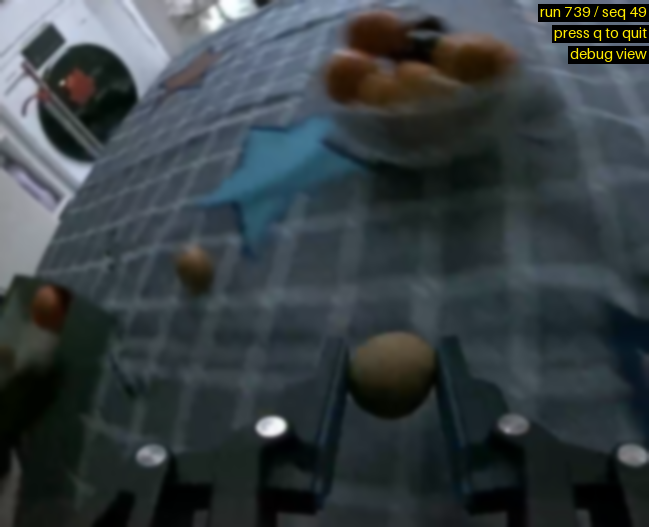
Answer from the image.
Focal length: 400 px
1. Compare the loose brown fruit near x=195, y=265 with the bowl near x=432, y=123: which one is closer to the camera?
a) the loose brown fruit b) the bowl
b
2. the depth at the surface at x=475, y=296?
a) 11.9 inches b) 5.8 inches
b
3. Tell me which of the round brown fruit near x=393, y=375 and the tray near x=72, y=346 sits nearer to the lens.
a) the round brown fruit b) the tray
a
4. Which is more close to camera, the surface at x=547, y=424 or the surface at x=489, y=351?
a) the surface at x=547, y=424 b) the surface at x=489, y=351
a
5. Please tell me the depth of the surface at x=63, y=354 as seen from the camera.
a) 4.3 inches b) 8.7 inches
b
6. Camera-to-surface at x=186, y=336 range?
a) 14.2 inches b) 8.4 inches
b
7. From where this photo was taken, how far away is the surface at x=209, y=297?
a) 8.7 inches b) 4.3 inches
a
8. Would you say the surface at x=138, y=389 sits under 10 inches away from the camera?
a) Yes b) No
a
